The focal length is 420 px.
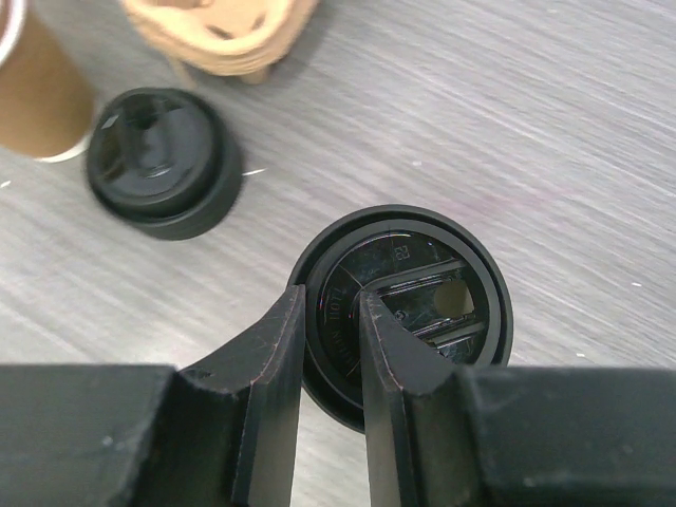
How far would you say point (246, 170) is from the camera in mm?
270

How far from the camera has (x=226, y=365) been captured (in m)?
0.079

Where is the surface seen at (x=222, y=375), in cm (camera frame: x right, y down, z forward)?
(-2.1, 2.2, 7.3)

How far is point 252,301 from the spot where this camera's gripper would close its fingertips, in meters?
0.115

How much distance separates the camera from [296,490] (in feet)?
0.757

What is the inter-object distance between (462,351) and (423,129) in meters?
0.176

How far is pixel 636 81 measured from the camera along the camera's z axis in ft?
0.920

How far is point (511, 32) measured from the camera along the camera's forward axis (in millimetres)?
289

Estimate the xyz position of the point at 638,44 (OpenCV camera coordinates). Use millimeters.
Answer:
(209, -145, 286)

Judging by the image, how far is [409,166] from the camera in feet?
0.884

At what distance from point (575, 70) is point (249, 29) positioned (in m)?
0.222

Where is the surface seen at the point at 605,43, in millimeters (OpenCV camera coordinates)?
(186, -147, 287)

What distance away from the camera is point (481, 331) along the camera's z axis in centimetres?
14.6

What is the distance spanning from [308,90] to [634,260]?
23.7 centimetres

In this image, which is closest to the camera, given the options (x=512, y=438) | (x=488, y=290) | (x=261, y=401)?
(x=512, y=438)

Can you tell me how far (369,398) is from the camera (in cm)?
10.5

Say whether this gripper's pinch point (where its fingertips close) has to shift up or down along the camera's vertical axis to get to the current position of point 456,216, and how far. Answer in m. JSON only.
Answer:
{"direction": "up", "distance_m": 0.042}

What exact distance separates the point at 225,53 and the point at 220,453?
216 mm

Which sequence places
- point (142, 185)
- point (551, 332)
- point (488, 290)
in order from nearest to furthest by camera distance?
point (488, 290), point (142, 185), point (551, 332)

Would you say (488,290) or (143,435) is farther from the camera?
(488,290)

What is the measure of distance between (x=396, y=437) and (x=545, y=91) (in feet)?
0.956

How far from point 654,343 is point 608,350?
0.028 meters

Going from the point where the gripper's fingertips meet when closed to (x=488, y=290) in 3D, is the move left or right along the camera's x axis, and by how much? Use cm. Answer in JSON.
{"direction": "right", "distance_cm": 5.7}

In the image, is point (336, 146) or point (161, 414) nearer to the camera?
point (161, 414)

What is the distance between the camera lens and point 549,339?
0.807ft

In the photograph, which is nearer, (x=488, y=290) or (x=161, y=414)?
(x=161, y=414)

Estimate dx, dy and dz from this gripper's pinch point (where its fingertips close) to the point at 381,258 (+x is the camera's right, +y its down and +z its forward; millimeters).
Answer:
(18, -16, 4)
